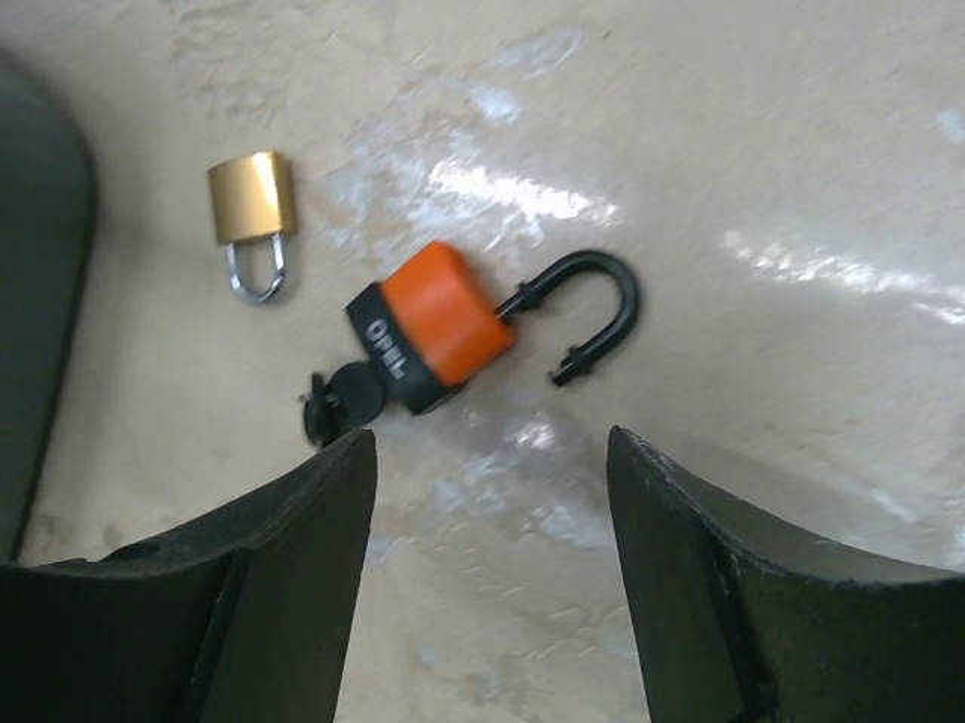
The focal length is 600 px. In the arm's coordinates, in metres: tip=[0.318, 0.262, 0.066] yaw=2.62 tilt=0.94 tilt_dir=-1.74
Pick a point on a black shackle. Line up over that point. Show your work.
Black shackle: pixel (581, 357)
Spot straight below the gripper: (557, 422)
Gap right in the picture ≈ 0.011 m
Gap up in the picture ≈ 0.021 m
Picture right, in the arm's axes = (cos(yaw), sin(yaw)) = (cos(2.62), sin(2.62)) = (-0.867, 0.498)
Picture up, in the arm's axes = (-sin(yaw), cos(yaw)) = (-0.498, -0.867)
Move = gap right × picture right + gap up × picture up = 0.011 × (-0.867, 0.498) + 0.021 × (-0.498, -0.867) = (-0.020, -0.013) m
Goal = tip + move = (0.318, 0.262) + (-0.020, -0.013) = (0.298, 0.249) m
Length of the move = √((-0.020)² + (-0.013)²) = 0.024 m
Lined up to begin with (within 0.02 m)? 0.024 ≥ 0.02, so no
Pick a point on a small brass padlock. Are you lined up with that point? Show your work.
Small brass padlock: pixel (252, 199)
Spot straight below the gripper: (557, 422)
Gap right in the picture ≈ -0.118 m
Gap up in the picture ≈ 0.082 m
Picture right, in the arm's axes = (cos(yaw), sin(yaw)) = (cos(2.62), sin(2.62)) = (-0.867, 0.498)
Picture up, in the arm's axes = (-sin(yaw), cos(yaw)) = (-0.498, -0.867)
Move = gap right × picture right + gap up × picture up = -0.118 × (-0.867, 0.498) + 0.082 × (-0.498, -0.867) = (0.061, -0.130) m
Goal = tip + move = (0.318, 0.262) + (0.061, -0.130) = (0.379, 0.132) m
Length of the move = √(0.061² + (-0.130)²) = 0.144 m
Lined up (within 0.02 m)? 0.144 ≥ 0.02, so no
